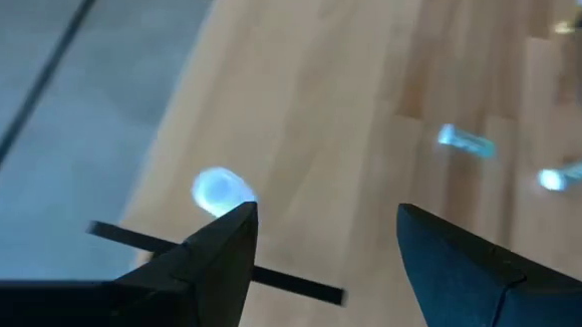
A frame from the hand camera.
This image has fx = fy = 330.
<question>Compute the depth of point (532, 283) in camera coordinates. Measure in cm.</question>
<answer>5.7</answer>
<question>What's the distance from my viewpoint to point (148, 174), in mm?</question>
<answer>300</answer>
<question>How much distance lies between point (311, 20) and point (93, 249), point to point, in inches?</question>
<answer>51.6</answer>
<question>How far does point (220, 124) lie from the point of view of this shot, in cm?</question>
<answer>30.9</answer>
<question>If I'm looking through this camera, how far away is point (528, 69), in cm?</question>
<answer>45.4</answer>
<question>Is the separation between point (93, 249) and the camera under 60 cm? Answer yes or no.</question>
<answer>No</answer>
